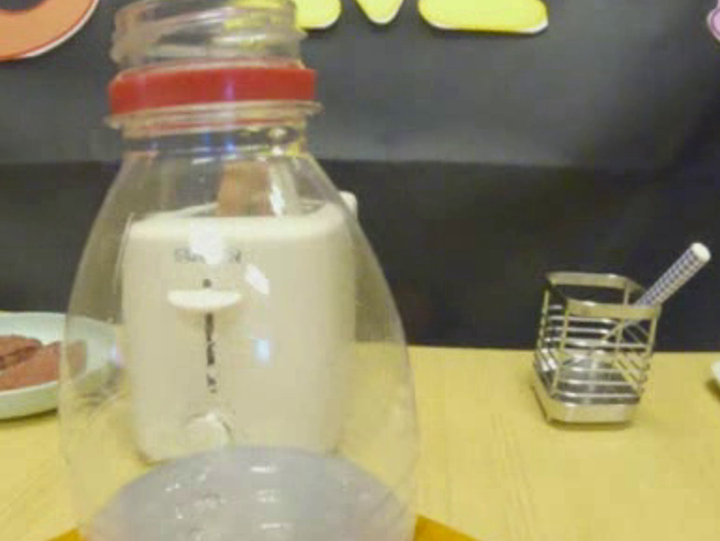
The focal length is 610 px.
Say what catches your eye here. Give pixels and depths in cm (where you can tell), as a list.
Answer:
- upright bottle (240, 397): 8.3 cm
- wire holder (595, 349)

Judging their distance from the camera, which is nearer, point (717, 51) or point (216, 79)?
point (216, 79)

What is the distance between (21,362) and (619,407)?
1.505 ft

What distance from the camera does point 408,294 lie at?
2.133ft

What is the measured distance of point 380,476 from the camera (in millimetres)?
94

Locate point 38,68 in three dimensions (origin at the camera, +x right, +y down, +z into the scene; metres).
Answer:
(-0.391, -0.298, 0.653)

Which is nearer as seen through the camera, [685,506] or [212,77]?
[212,77]

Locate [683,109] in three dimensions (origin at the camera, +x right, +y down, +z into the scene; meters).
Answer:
(0.372, -0.205, 0.603)

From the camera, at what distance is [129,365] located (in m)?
0.08

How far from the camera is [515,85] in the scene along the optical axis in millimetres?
615

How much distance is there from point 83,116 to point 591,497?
67.3 centimetres

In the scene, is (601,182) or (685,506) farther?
(601,182)

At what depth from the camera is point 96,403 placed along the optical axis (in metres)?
0.09

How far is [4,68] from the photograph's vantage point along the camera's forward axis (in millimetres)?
657

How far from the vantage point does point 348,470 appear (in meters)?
0.09

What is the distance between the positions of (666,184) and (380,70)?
345 mm

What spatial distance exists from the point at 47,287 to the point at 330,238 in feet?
2.31

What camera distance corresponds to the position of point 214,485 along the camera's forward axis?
82mm
